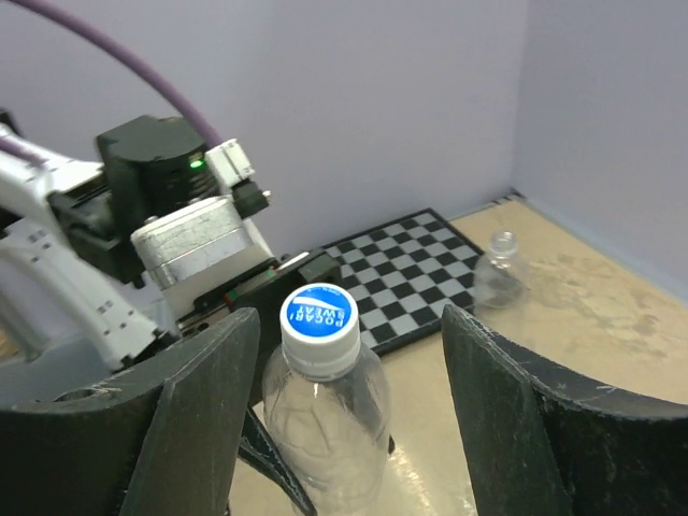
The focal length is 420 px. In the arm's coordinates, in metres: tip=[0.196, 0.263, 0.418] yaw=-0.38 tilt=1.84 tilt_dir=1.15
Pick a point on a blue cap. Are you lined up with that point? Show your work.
Blue cap: pixel (319, 318)
Where the gripper would land if lowered straight down: (355, 347)
Error right in the picture ≈ -0.009 m
Error up in the picture ≈ -0.001 m
Picture right, in the arm's axes = (cos(yaw), sin(yaw)) = (cos(-0.38), sin(-0.38)) = (0.929, -0.371)
Picture up, in the arm's axes = (-sin(yaw), cos(yaw)) = (0.371, 0.929)
Move = error right * picture right + error up * picture up = -0.009 * (0.929, -0.371) + (-0.001) * (0.371, 0.929) = (-0.009, 0.002) m
Target = tip + move = (0.196, 0.263) + (-0.009, 0.002) = (0.187, 0.265) m
Length of the move = sqrt((-0.009)^2 + 0.002^2) = 0.009 m
Lined up (within 0.02 m)? 0.009 < 0.02, so yes
